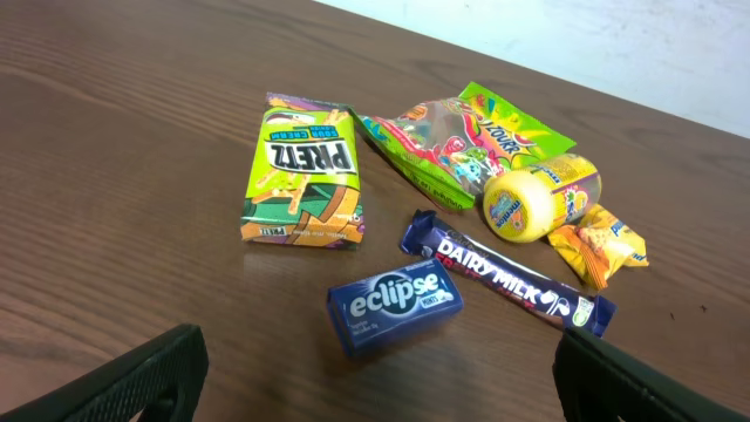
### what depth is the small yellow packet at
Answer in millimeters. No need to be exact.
About 275 mm from the camera.

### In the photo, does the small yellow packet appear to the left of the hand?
no

